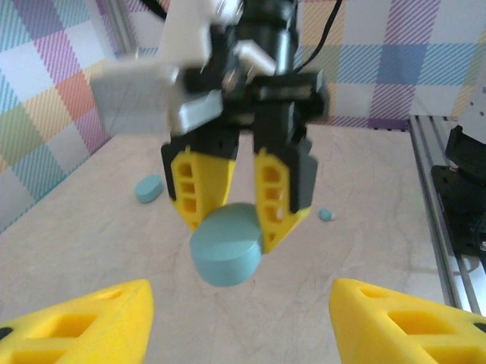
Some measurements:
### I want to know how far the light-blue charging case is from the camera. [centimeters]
It's roughly 16.8 cm from the lens.

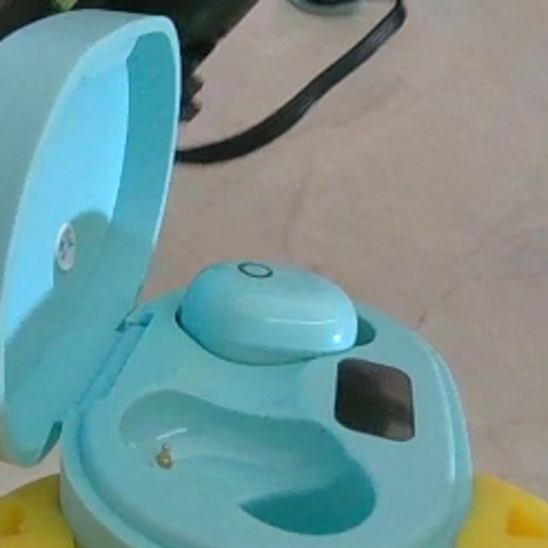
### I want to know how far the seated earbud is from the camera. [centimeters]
It's roughly 9.8 cm from the lens.

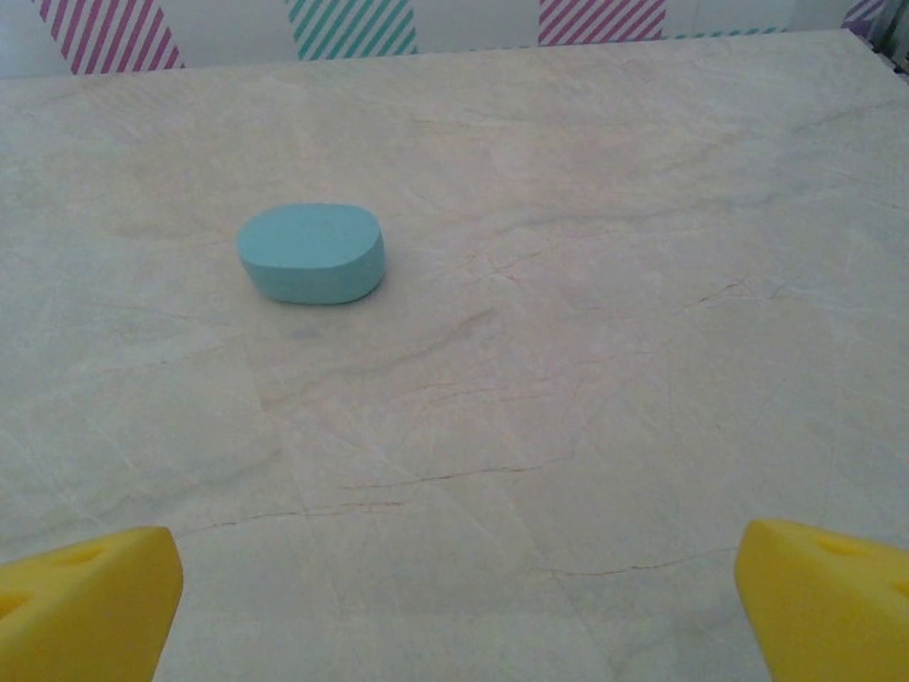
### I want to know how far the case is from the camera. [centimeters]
It's roughly 21.7 cm from the lens.

